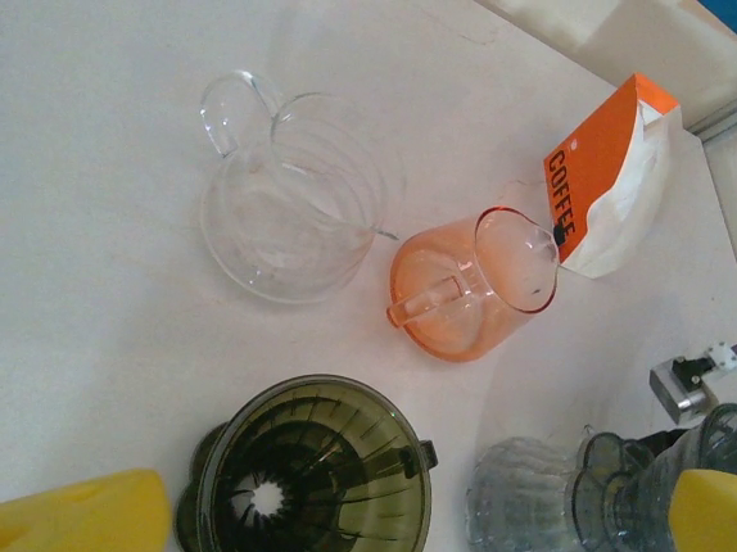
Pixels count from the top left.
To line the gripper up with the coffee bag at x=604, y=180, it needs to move 16.7 cm to the right.
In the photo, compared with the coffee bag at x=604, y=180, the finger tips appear lower.
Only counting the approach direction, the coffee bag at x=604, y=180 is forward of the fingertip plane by 38.4 cm.
